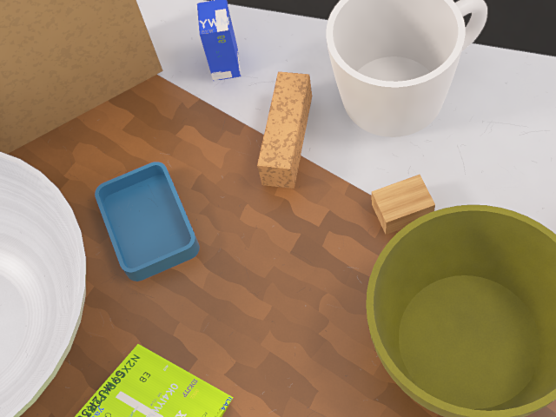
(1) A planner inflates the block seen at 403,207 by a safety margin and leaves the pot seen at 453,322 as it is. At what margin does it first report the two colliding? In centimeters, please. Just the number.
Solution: 3.0
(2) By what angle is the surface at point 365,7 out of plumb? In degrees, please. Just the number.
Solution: 5
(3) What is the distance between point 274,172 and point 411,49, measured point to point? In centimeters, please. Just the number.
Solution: 13.5
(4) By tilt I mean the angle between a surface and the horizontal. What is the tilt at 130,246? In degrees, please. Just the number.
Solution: 0
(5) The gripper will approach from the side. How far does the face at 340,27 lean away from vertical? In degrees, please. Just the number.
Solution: 5
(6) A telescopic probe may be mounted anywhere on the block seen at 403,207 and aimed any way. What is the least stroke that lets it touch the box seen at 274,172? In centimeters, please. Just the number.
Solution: 5.1
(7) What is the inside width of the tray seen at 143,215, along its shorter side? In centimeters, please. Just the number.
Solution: 4.4
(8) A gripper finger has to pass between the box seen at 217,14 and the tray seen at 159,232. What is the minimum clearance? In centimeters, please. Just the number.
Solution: 8.0
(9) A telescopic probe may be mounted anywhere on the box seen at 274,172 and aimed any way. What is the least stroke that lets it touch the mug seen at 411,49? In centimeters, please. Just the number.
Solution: 1.7
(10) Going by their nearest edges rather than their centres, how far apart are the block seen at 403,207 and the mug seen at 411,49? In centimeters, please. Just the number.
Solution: 3.7
